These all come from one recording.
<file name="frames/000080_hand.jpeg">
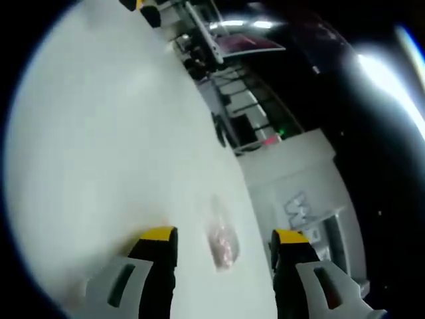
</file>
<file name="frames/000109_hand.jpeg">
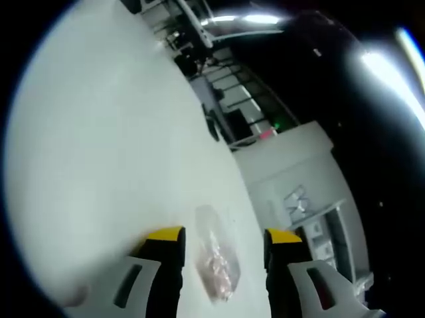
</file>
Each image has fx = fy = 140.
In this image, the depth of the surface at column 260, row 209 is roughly 2.38 m.
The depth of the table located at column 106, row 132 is 0.08 m.
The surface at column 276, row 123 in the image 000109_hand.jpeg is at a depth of 3.33 m.
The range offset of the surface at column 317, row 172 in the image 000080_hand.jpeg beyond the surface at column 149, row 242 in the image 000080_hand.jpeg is 2.27 m.
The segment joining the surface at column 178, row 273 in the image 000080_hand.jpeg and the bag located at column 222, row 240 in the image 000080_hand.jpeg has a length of 0.10 m.
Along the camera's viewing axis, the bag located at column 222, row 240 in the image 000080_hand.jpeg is 0.19 m out.
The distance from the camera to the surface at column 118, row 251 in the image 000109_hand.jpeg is 0.06 m.
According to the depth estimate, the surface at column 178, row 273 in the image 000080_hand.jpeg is 0.10 m from the camera.
